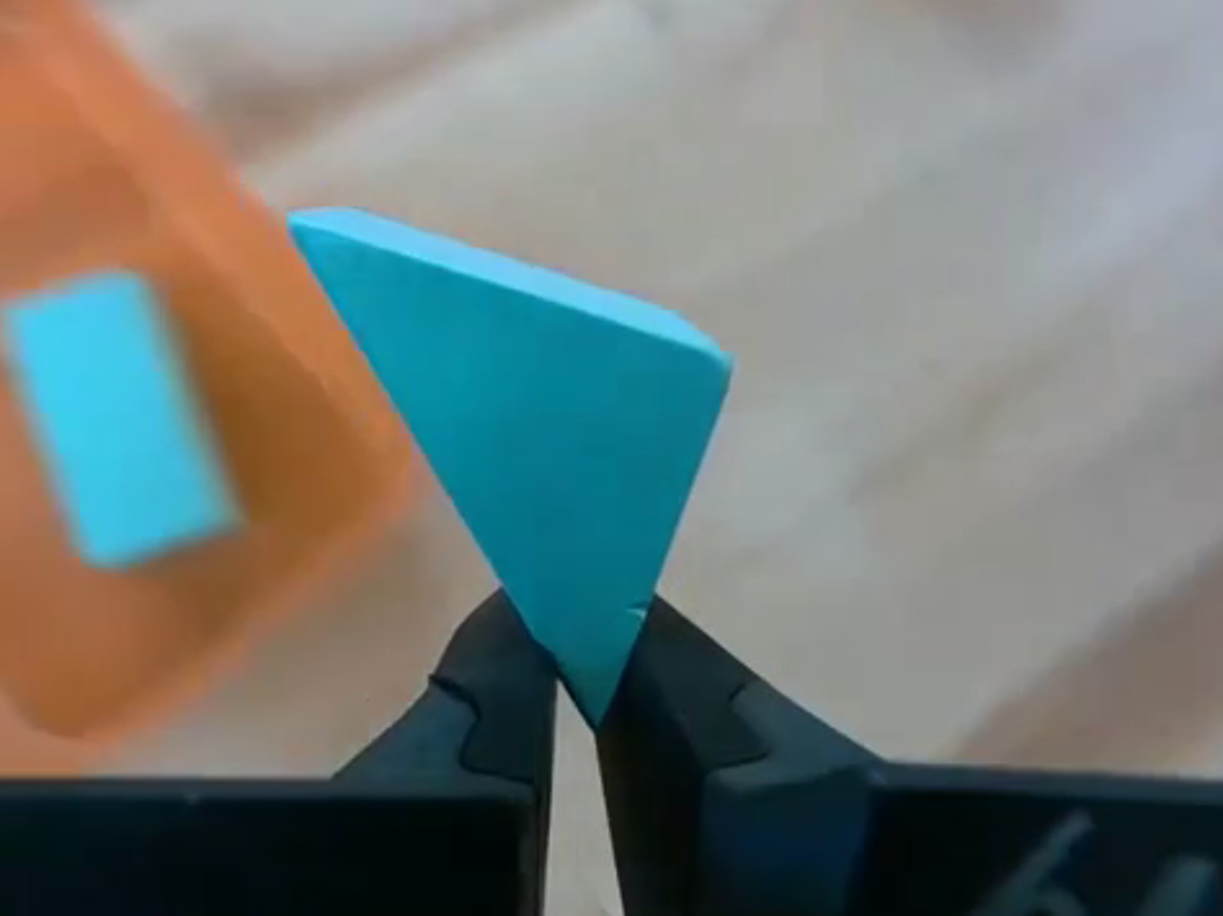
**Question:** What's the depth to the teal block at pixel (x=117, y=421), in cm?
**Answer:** 17.7 cm

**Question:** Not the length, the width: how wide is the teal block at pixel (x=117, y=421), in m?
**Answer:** 0.034 m

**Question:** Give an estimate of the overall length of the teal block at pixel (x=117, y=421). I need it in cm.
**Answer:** 6.2 cm

